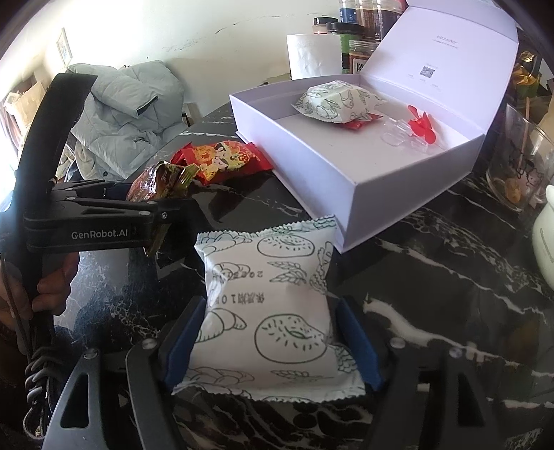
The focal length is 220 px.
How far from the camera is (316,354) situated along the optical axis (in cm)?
7.6

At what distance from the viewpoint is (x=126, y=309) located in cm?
13.2

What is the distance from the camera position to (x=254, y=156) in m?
0.202

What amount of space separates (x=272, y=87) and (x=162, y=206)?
0.216 meters

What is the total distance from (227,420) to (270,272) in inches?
3.55

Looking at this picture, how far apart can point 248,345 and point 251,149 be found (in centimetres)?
19.2

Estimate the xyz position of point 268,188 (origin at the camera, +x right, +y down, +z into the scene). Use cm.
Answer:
(-0.8, -3.3, 19.7)

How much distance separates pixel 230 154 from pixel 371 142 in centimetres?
15.8

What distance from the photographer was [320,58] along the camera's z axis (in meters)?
0.262

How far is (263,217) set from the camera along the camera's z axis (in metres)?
0.174

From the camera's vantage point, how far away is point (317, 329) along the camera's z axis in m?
0.083

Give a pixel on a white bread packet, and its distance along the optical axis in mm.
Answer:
(270, 307), 85 mm

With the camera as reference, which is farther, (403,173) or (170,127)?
(170,127)

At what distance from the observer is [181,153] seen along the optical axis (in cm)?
21.6

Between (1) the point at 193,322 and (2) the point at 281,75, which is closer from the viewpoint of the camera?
(1) the point at 193,322

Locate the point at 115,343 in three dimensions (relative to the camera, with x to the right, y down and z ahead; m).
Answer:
(-0.122, 0.087, 0.114)

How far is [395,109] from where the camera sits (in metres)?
0.260

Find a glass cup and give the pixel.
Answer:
(519, 165)

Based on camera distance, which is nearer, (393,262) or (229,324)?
(229,324)
